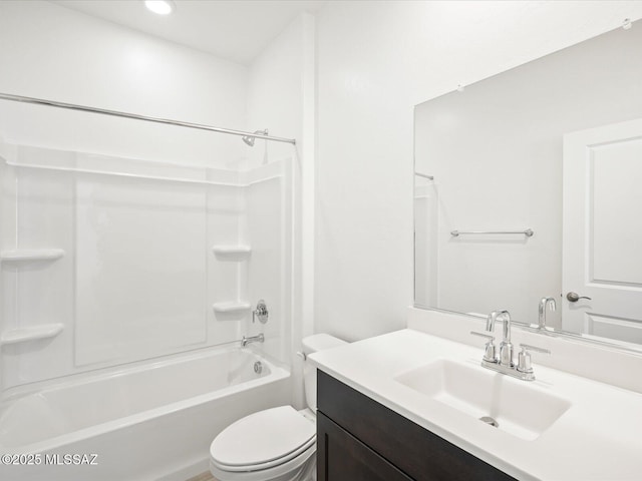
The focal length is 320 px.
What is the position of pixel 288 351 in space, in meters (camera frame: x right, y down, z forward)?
(-0.21, 0.73, 2.14)

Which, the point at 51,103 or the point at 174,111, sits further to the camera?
the point at 174,111

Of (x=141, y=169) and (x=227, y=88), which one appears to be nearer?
(x=141, y=169)

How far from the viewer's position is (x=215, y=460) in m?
1.31

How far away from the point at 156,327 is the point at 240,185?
4.03 feet

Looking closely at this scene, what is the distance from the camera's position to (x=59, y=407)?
1.84 m

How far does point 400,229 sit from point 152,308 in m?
1.81

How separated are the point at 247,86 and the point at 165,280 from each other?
171 cm

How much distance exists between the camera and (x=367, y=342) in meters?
1.27

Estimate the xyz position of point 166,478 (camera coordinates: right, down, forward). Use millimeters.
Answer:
(-763, 1173, 1600)

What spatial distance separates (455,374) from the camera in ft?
3.55

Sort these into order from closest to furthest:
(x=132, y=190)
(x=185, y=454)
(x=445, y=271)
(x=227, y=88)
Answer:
(x=445, y=271) < (x=185, y=454) < (x=132, y=190) < (x=227, y=88)

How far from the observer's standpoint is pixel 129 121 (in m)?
2.25

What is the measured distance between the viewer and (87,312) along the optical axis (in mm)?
2061

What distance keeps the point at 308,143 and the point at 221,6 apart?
977 mm

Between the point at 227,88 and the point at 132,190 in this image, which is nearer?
the point at 132,190

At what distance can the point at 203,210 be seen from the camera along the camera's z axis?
2492mm

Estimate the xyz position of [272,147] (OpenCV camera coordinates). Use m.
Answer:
(-0.35, -0.68, 2.37)

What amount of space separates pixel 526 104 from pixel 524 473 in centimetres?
110

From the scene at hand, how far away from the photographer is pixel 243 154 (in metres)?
2.71

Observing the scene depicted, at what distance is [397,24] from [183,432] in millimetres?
2260

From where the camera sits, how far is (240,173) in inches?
105

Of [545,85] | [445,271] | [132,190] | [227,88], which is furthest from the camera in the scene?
[227,88]
